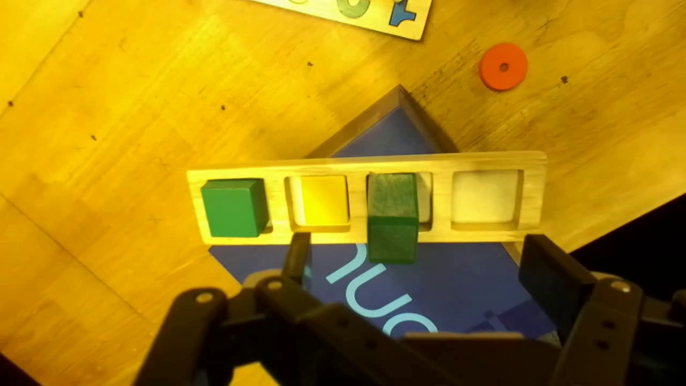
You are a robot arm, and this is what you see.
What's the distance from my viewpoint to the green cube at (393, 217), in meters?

About 0.20 m.

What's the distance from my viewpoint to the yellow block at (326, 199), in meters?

About 0.23 m.

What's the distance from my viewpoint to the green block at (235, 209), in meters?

About 0.23 m.

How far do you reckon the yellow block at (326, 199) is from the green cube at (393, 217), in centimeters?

About 5 cm.

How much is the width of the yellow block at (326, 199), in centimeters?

3 cm or so.

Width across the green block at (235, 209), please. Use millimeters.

I'd say 36 mm.

